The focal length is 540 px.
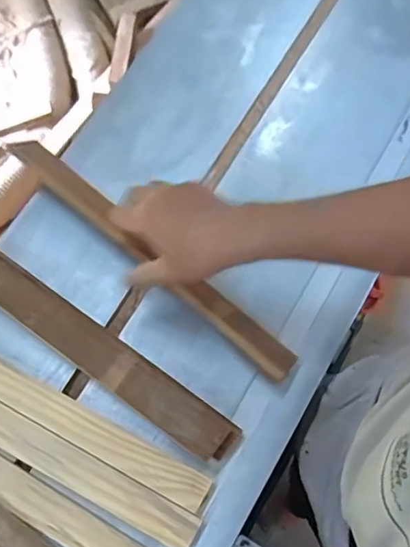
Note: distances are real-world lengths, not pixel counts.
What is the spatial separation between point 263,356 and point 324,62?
37.8cm

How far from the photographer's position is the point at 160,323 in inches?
22.76

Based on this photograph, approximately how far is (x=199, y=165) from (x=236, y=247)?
290 millimetres

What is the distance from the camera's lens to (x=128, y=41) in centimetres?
161.8

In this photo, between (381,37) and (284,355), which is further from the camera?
(381,37)

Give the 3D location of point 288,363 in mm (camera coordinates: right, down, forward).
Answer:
(82, 90, 529)

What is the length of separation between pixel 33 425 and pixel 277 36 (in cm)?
55.1

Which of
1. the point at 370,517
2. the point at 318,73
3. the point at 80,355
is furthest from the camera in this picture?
the point at 318,73

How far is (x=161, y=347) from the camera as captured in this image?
0.565m

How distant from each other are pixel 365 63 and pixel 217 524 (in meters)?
0.567

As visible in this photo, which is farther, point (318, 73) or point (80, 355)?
point (318, 73)

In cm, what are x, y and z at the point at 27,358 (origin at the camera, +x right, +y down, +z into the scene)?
(-18.2, 9.0, 55.9)

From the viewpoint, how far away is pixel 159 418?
0.492m

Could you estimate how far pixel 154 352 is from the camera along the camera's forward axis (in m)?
0.563

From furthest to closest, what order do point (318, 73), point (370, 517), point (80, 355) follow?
point (318, 73), point (80, 355), point (370, 517)

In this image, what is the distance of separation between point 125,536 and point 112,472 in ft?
0.199

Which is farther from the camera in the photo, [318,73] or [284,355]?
[318,73]

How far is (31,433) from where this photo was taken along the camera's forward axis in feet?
1.657

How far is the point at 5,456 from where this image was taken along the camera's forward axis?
1.647ft

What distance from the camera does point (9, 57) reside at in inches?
69.25

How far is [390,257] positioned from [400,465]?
176mm

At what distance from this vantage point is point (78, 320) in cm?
53.2

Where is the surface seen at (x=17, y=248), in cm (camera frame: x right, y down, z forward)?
(-19.8, -2.2, 59.7)
